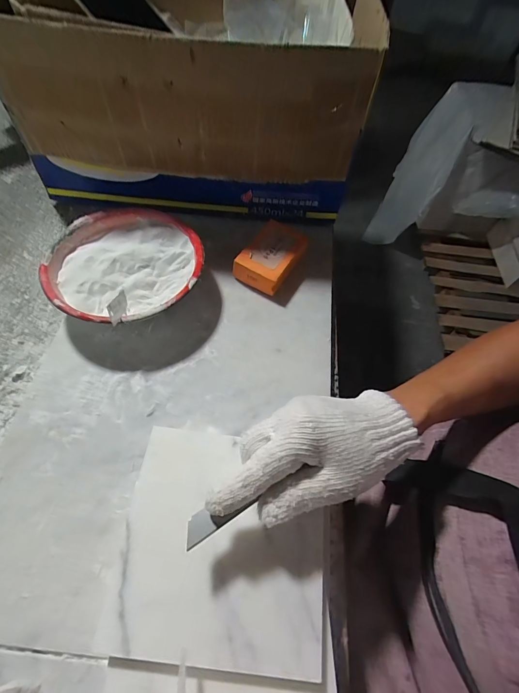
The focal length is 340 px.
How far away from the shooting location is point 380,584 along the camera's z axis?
30.7cm

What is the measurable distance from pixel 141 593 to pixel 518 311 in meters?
1.46

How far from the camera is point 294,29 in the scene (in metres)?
0.43

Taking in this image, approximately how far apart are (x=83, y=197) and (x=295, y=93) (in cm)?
32.0

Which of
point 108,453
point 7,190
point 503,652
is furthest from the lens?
point 7,190

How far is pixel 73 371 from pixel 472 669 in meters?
0.42

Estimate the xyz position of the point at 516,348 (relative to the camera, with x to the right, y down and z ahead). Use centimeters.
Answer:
(22.0, 0.2, 29.0)

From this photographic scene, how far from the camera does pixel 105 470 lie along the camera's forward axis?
307 mm

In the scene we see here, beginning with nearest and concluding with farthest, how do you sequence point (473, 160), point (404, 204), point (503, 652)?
point (503, 652) < point (473, 160) < point (404, 204)

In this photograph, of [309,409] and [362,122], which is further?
[362,122]

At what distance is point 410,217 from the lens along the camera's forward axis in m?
1.26

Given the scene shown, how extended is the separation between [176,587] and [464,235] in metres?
1.53

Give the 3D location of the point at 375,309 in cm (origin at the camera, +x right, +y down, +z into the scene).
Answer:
(47.5, -15.2, 138.9)

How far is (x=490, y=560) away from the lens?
9.54 inches

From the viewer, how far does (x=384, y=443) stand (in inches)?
9.38

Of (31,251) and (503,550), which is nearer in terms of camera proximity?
(503,550)

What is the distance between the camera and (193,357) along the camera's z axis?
1.218 ft

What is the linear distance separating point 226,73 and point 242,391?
1.017 feet

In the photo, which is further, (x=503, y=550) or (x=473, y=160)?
(x=473, y=160)

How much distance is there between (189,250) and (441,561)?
1.258 feet

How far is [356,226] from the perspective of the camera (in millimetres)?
1522

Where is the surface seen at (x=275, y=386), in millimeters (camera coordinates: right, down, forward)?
(17, 43, 362)

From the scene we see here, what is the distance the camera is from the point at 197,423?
1.097 feet
